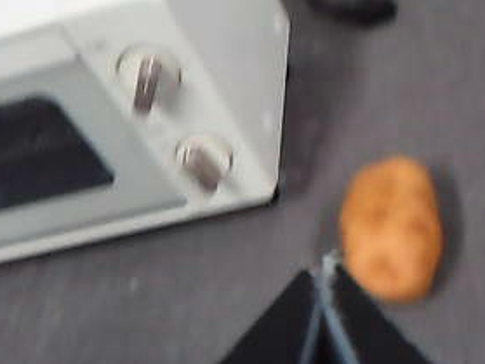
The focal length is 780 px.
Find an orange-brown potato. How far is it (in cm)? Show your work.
Location: (390, 223)
Edge pixels: (381, 162), (401, 300)
Span in the image = sqrt((401 - 381)**2 + (300 - 162)**2) = 139 px
Physical span ~ 8.8 cm
Depth = focal length * physical span / span in the image = 780 * 8.8 / 139 = 49.4 cm
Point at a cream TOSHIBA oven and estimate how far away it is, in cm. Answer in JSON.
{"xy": [46, 72], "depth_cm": 45.8}
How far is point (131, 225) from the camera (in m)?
0.556
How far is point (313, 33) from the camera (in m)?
0.713
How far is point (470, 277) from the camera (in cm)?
47.5
